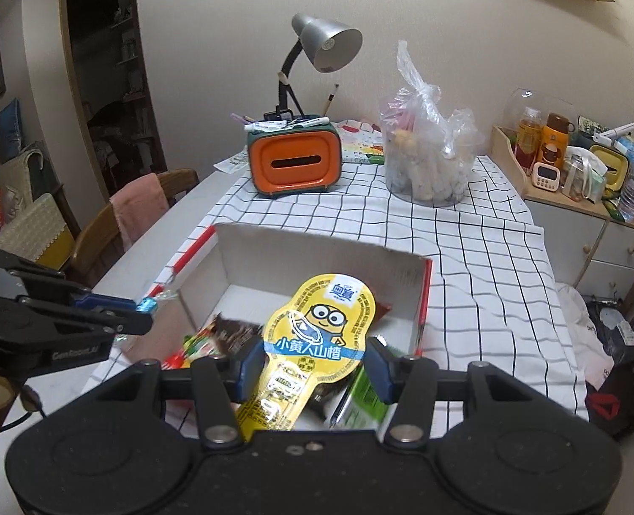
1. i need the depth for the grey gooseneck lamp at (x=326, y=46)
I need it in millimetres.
About 572 millimetres
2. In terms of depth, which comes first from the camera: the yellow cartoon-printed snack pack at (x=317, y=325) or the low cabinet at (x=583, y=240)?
The yellow cartoon-printed snack pack
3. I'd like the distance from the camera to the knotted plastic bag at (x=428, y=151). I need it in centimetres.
About 54.4 centimetres
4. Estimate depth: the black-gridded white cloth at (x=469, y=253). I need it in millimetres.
About 495 millimetres
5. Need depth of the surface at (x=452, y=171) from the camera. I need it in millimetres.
About 563 millimetres
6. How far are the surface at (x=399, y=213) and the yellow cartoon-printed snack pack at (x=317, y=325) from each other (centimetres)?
About 48.2 centimetres
